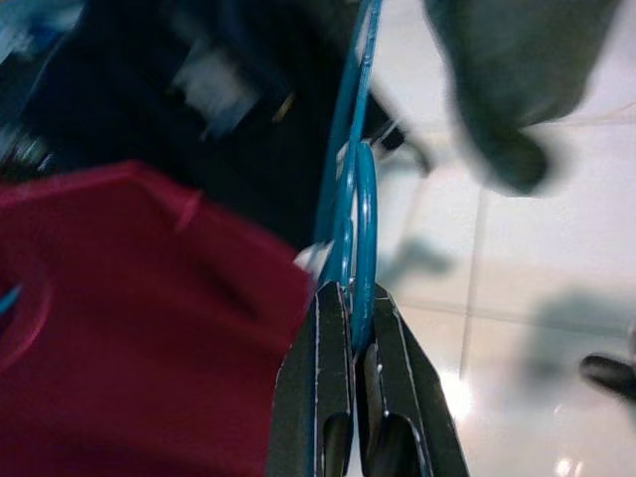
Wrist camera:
Query: I need to know if the surface at (454, 318) is closer than 60 centimetres to the camera. Return a boolean.
Result: False
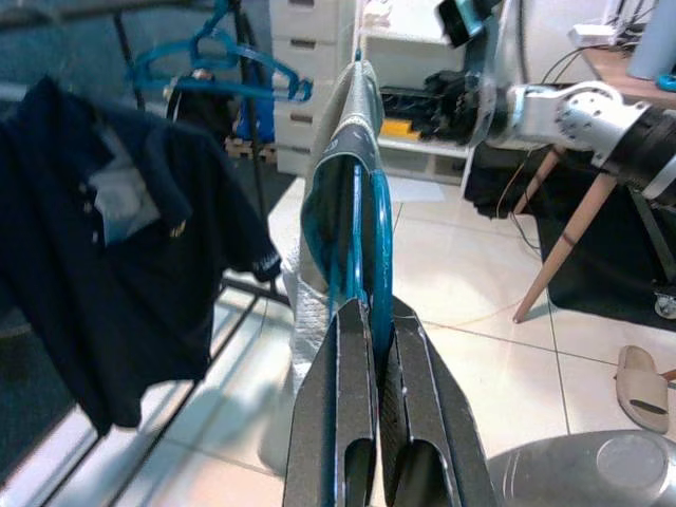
Query: I need to know if the surface at (595, 369) is closer than 190 centimetres to the camera. Return a boolean.
Result: True
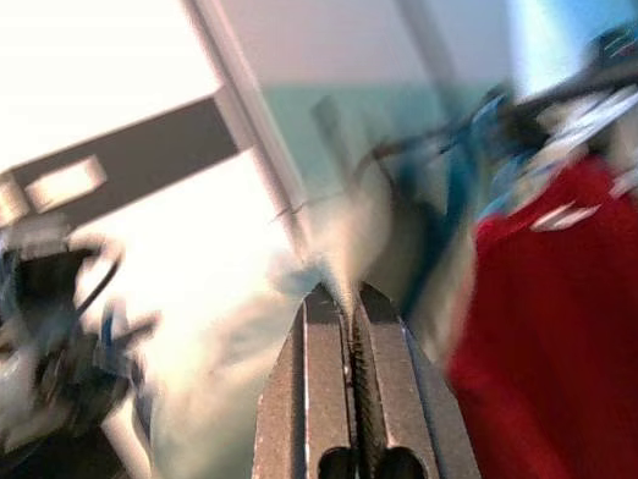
Query: I need to know if the surface at (308, 315) is closer than 4 centimetres to the camera. Return a boolean.
Result: False
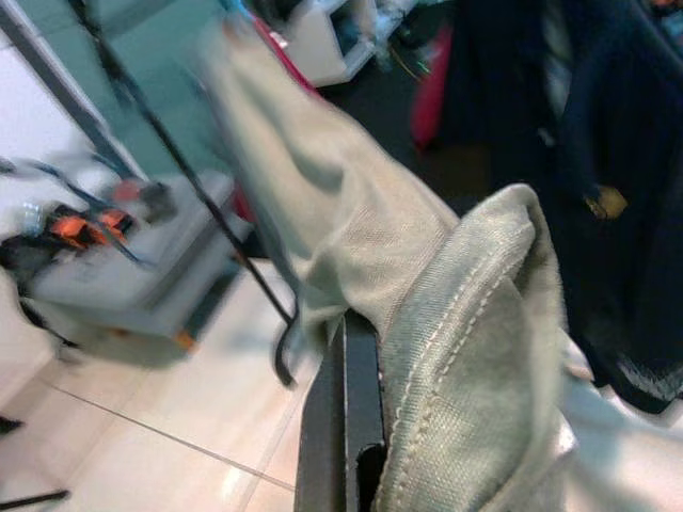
Query: I need to know if the surface at (356, 437) is closer than 10 centimetres to the camera. Return a boolean.
Result: True
